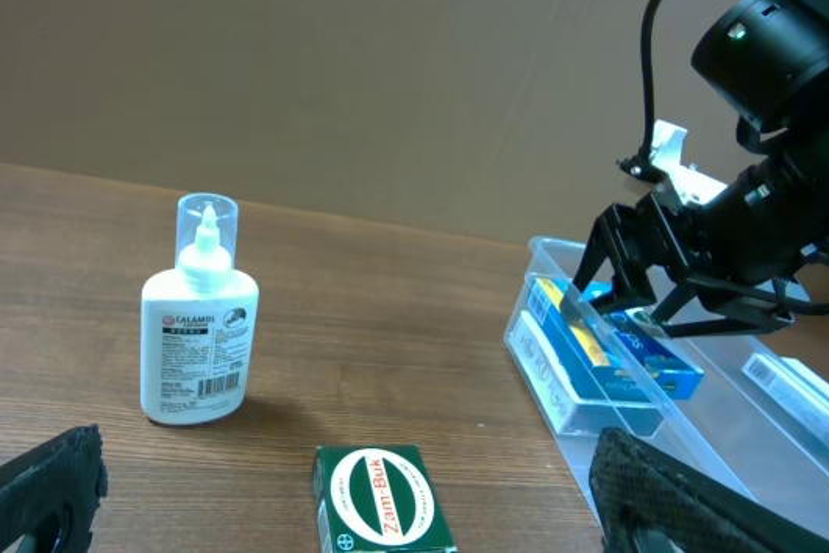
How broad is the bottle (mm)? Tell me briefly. The width of the bottle is 60 millimeters.
